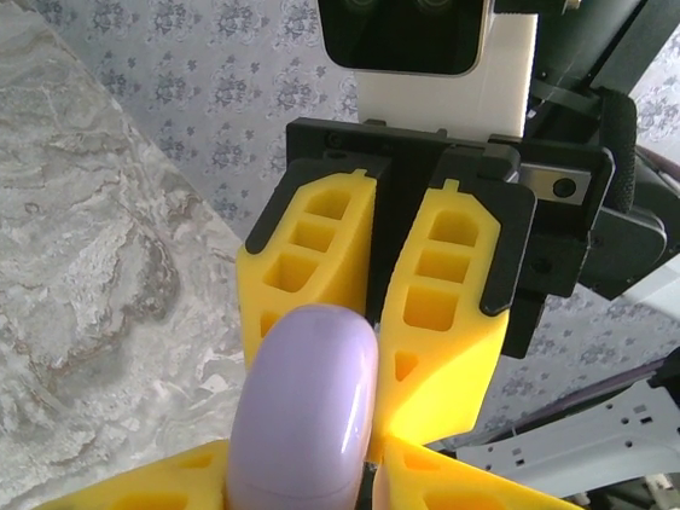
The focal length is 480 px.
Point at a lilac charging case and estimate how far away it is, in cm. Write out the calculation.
Position in the image: (302, 419)
Edges: (233, 428), (365, 454)
Size in pixels = √((365 − 233)² + (454 − 428)²) = 135 px
Physical size ≈ 2.0 cm
Distance = focal length × physical size ÷ size in pixels = 480 × 2.0 ÷ 135 = 7.1 cm
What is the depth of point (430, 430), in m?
0.099
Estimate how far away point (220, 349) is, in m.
0.514
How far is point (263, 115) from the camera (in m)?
0.643
